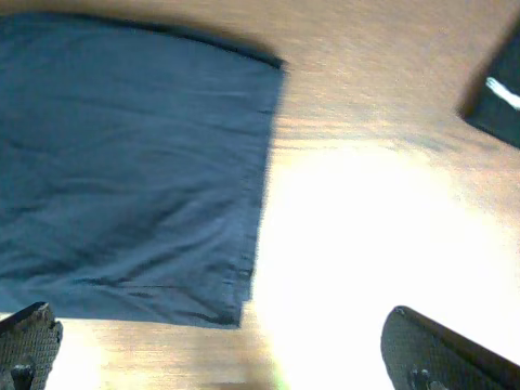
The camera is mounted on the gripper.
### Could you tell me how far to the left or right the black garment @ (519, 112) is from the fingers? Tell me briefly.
Measured sideways from the fingers, the position of the black garment @ (519, 112) is 27.5cm right.

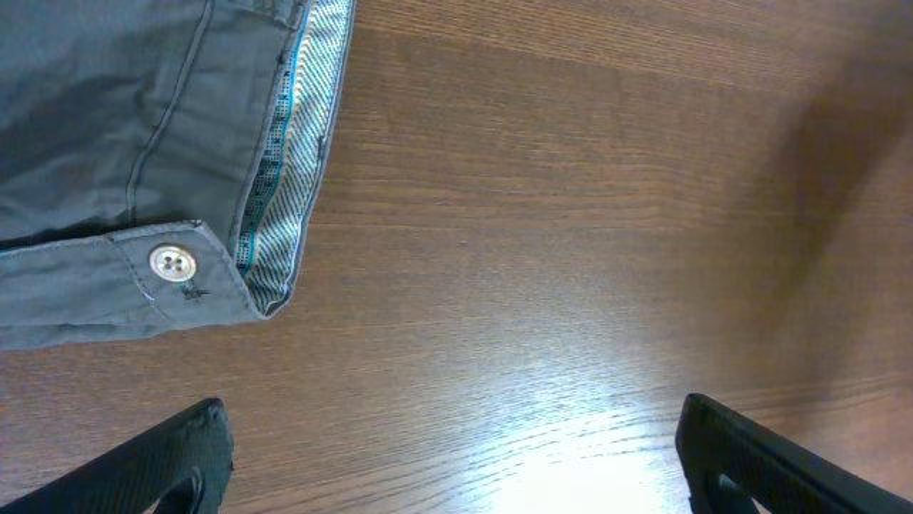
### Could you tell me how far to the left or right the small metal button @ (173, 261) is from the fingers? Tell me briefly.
Measured sideways from the fingers, the position of the small metal button @ (173, 261) is 10.1cm left.

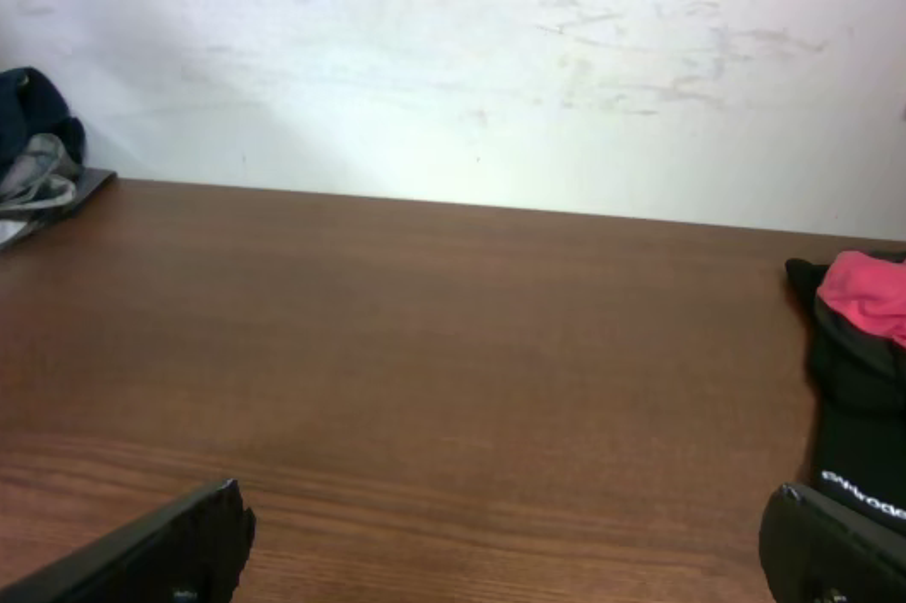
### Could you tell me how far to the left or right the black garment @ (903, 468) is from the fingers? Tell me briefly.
Measured sideways from the fingers, the position of the black garment @ (903, 468) is 23.0cm right.

